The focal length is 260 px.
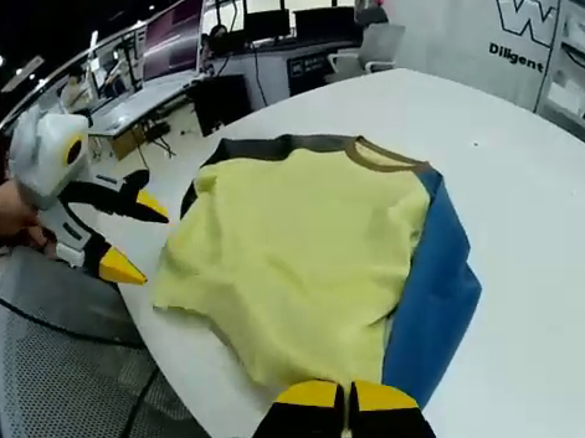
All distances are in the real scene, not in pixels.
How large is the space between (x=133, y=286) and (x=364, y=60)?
235.7 cm

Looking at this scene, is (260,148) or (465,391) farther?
(260,148)

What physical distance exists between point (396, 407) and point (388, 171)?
32.5 cm

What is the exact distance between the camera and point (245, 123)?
57.4 cm

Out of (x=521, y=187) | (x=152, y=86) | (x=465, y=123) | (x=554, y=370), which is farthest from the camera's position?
(x=152, y=86)

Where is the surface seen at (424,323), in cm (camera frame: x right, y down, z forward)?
(10.5, 8.3, 18.0)

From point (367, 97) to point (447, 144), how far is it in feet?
0.961

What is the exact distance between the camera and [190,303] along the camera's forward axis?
230 millimetres

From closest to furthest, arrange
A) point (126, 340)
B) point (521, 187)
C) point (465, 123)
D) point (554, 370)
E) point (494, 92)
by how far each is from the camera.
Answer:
point (554, 370)
point (126, 340)
point (521, 187)
point (465, 123)
point (494, 92)

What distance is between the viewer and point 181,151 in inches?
20.88

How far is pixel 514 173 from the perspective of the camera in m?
0.332

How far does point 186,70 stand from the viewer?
21.13 inches

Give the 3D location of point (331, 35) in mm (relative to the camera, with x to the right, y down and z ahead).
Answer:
(286, -1955, 2247)

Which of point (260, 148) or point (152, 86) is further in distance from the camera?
point (152, 86)

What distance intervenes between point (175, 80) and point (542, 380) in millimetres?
857

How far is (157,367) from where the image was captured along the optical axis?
207mm

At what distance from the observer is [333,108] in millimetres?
566

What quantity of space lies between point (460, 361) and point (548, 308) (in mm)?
132

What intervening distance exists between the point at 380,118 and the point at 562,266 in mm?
435

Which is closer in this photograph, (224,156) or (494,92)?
(224,156)

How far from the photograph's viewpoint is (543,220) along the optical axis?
0.811 feet

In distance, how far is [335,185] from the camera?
341 millimetres

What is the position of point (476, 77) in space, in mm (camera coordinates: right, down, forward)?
(718, -646, 789)
